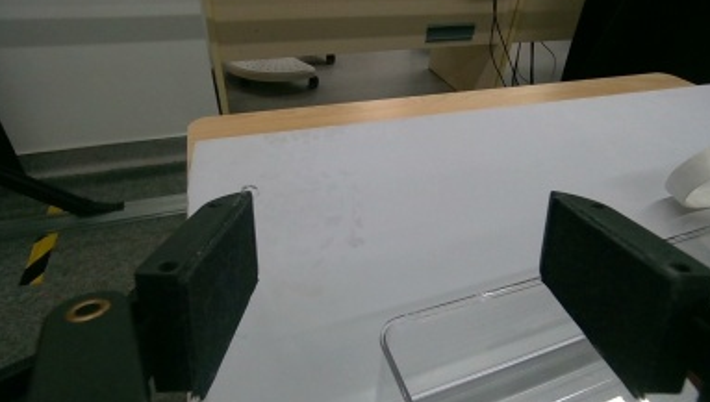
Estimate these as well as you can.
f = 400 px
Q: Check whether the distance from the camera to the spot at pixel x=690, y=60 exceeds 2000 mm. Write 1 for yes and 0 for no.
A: 0
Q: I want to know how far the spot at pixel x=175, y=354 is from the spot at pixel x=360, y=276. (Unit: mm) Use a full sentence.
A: In the real scene, the spot at pixel x=175, y=354 and the spot at pixel x=360, y=276 are separated by 222 mm, point to point.
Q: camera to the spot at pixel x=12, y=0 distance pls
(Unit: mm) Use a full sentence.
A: Looking through the camera, the spot at pixel x=12, y=0 is about 1038 mm away.
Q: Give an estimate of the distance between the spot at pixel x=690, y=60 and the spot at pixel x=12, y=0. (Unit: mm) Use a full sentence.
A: The real-world distance between the spot at pixel x=690, y=60 and the spot at pixel x=12, y=0 is approximately 1926 mm.
